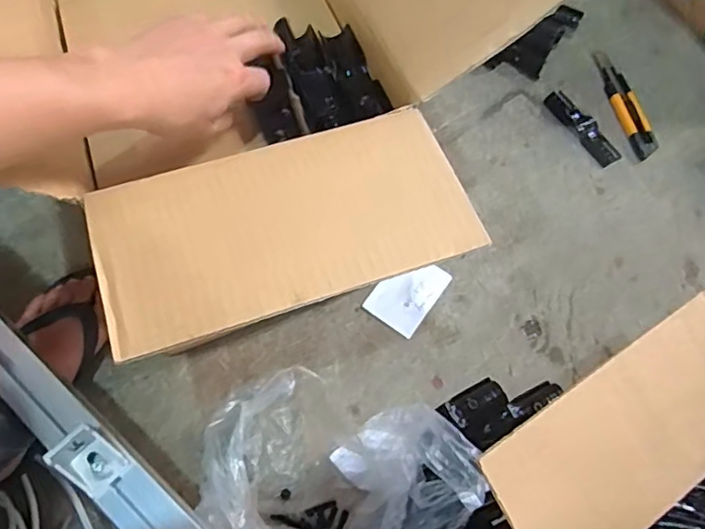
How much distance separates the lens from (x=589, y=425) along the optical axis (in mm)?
437

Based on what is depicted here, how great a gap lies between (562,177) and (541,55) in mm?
205

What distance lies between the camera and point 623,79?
0.820 metres

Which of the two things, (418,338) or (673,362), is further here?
(418,338)

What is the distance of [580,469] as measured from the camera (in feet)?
1.428

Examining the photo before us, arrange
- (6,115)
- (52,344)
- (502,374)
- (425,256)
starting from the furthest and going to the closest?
1. (502,374)
2. (52,344)
3. (425,256)
4. (6,115)

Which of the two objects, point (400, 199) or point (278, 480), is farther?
point (278, 480)

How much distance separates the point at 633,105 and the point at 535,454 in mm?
584

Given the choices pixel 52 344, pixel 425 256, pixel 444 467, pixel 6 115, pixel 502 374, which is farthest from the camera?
pixel 502 374

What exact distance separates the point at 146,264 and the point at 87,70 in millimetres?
130

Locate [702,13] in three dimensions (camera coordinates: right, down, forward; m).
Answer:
(0.517, -0.371, 0.836)

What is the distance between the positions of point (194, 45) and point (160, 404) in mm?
383

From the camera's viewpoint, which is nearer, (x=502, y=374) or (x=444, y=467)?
(x=444, y=467)

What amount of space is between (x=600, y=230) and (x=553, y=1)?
380mm

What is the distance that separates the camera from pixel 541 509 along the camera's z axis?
1.385 feet

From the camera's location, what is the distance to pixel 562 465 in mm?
430

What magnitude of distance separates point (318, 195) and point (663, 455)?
1.151 feet

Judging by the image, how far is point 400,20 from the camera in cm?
49.8

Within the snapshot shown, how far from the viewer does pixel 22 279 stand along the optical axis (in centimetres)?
68.9

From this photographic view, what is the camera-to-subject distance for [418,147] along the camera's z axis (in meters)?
0.432

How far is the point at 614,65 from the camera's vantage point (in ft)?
2.728

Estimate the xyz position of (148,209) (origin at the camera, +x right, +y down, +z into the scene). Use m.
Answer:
(-0.146, -0.039, 0.404)

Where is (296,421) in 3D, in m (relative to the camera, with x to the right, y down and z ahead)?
(-0.060, 0.169, 0.608)
